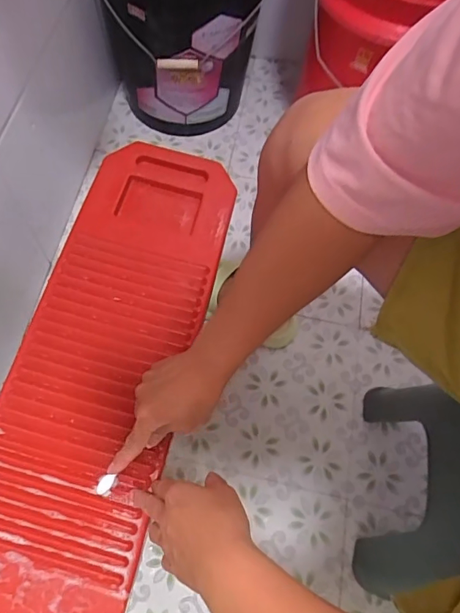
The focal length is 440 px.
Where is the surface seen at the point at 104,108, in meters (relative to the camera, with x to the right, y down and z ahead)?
(-0.313, -0.481, 1.056)

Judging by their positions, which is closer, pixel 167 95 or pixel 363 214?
pixel 363 214

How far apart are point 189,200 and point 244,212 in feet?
1.087

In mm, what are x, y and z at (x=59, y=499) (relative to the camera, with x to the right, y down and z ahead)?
(-177, 200, 426)

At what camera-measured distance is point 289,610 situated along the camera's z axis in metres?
0.260

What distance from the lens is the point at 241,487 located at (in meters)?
0.716

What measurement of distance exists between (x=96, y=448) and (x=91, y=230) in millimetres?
278

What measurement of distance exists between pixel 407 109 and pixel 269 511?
61.7cm

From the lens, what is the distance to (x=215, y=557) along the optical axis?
0.931 ft

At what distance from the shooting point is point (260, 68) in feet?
3.776

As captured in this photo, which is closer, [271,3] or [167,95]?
[167,95]

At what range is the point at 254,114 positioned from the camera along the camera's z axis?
1078 mm

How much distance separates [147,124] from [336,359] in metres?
0.673

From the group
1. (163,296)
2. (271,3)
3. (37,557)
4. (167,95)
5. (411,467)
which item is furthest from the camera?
(271,3)

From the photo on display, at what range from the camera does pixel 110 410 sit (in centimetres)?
47.0

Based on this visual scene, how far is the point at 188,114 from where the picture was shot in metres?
0.979

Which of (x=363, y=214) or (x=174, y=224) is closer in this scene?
(x=363, y=214)

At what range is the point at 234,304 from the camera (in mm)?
368

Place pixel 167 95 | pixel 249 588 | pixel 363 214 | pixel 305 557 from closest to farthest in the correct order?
pixel 249 588, pixel 363 214, pixel 305 557, pixel 167 95

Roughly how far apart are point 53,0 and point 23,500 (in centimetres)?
85.7

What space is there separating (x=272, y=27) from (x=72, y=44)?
48.0cm

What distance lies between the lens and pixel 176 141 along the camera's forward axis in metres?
1.025

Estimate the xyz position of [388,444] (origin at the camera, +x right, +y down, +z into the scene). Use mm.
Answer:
(259, 235, 778)
